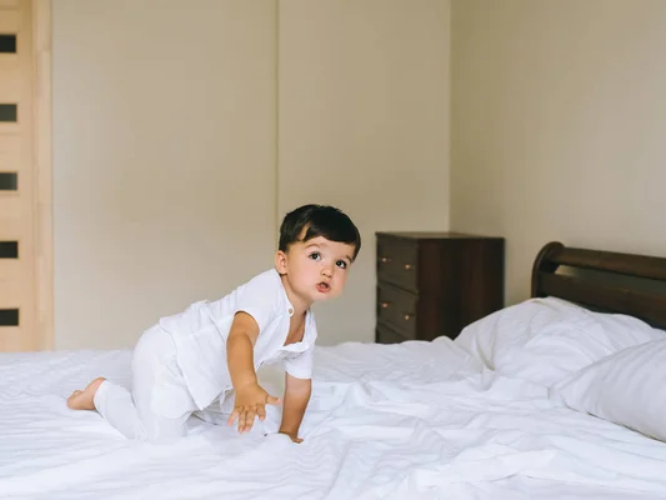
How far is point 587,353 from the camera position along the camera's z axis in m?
2.14

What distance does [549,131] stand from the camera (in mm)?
3126

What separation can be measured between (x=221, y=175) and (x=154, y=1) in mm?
940

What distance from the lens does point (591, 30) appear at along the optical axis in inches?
110

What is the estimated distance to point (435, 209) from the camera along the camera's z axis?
14.5ft

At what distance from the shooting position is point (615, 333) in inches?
84.4

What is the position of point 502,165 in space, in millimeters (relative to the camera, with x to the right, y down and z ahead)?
(744, -370, 3607)

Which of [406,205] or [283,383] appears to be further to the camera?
[406,205]

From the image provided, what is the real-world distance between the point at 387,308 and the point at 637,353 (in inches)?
84.4

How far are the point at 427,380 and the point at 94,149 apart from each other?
2567mm

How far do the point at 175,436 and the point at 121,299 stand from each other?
2.63 m

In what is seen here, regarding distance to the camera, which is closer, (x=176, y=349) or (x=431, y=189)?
(x=176, y=349)

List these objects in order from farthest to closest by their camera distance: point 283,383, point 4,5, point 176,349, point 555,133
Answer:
point 4,5, point 555,133, point 283,383, point 176,349

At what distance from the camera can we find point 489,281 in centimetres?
357

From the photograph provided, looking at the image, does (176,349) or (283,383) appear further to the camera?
(283,383)

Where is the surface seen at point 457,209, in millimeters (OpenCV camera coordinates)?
(648, -211, 4272)

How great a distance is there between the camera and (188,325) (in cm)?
185

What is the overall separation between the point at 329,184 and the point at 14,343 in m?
1.81

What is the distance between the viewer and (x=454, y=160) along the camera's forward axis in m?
4.34

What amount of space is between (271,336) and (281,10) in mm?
2816

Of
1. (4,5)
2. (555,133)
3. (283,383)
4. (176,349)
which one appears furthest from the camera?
(4,5)

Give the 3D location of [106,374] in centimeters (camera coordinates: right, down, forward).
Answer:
(-63, 35, 230)

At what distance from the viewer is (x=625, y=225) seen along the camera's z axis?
2569 mm
